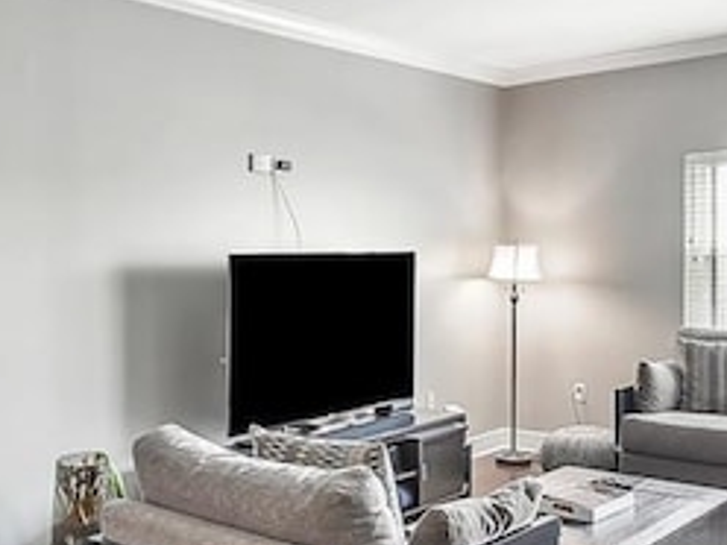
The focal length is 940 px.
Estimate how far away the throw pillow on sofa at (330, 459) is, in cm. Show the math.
Edge pixels: (250, 429), (397, 486)
Physical size ~ 41.4 cm
Size in the image = sqrt((397 - 250)**2 + (486 - 429)**2) = 158 px
Distance from the camera = focal length * physical size / size in the image = 940 * 41.4 / 158 = 246.3 cm
